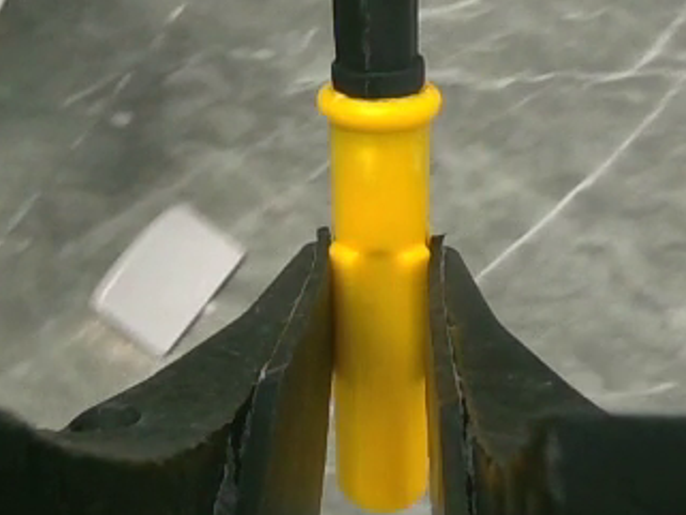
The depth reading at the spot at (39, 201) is 32.4 cm.
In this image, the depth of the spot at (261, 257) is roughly 32.9 cm.
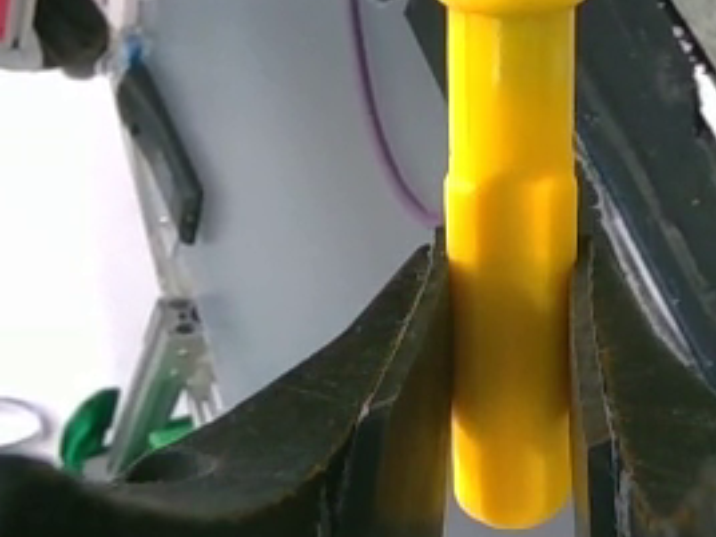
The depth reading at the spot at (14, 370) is 244.6 cm.
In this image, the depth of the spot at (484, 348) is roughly 10.5 cm.
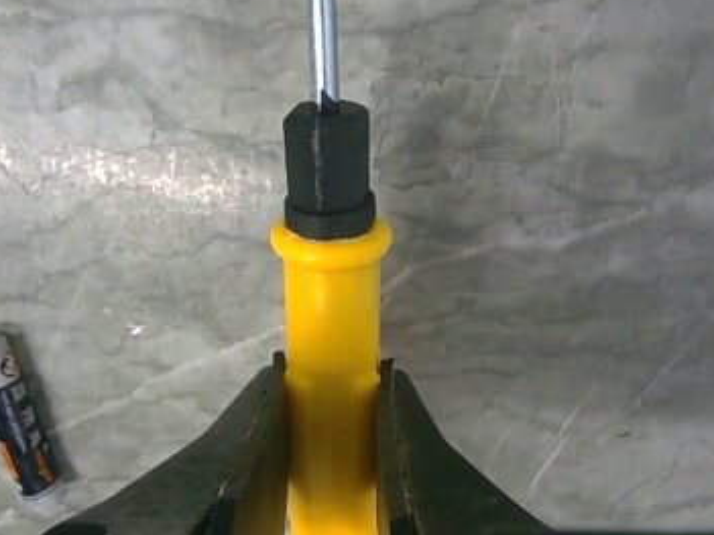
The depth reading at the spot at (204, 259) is 16.4 cm.
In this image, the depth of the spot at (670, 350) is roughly 16.0 cm.
